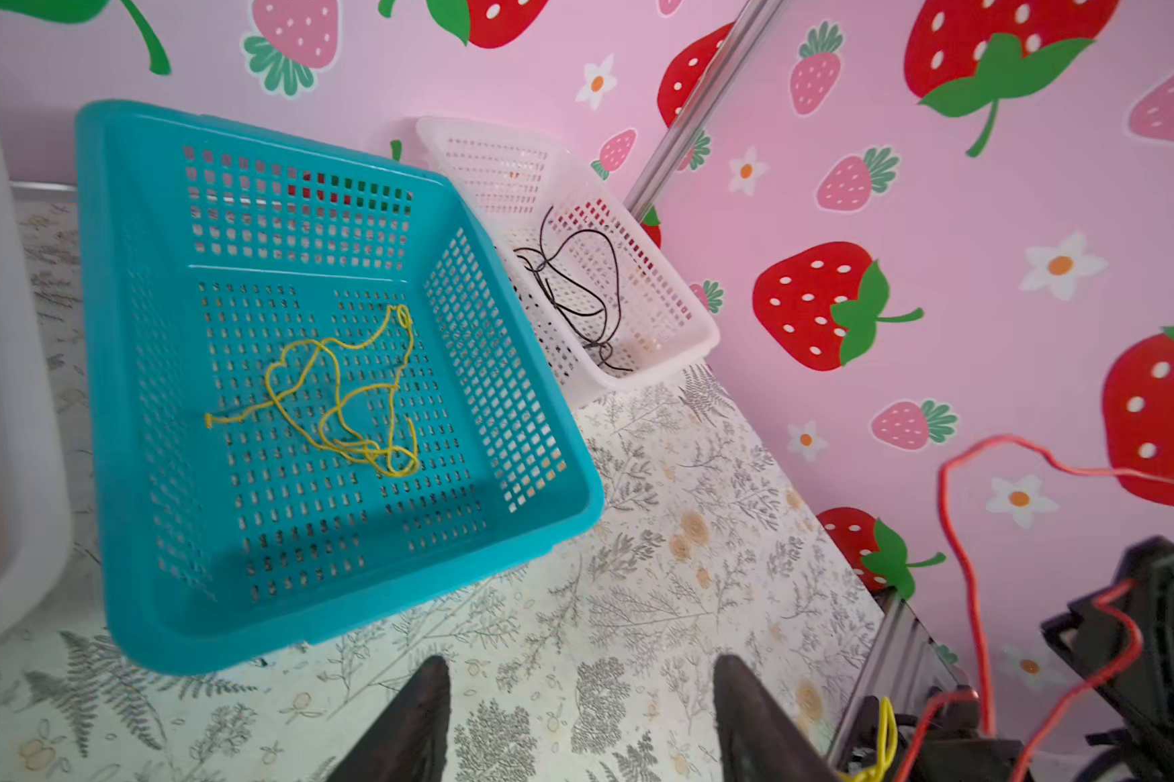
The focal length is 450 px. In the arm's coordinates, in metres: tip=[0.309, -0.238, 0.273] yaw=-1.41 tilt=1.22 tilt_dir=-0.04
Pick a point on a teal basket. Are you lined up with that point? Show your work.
Teal basket: at (257, 237)
Where the gripper would land, going straight down: (368, 780)
Gap right in the picture ≈ -0.194 m
Gap up in the picture ≈ 0.339 m
Picture right, in the arm's axes = (cos(yaw), sin(yaw)) = (cos(-1.41), sin(-1.41)) = (0.160, -0.987)
Picture up, in the arm's axes = (-sin(yaw), cos(yaw)) = (0.987, 0.160)
Move = gap right * picture right + gap up * picture up = -0.194 * (0.160, -0.987) + 0.339 * (0.987, 0.160) = (0.304, 0.246) m
Goal = tip + move = (0.309, -0.238) + (0.304, 0.246) = (0.613, 0.008) m
Distance to move = sqrt(0.304^2 + 0.246^2) = 0.391 m
Lined up (within 0.02 m)? 0.391 >= 0.02, so no
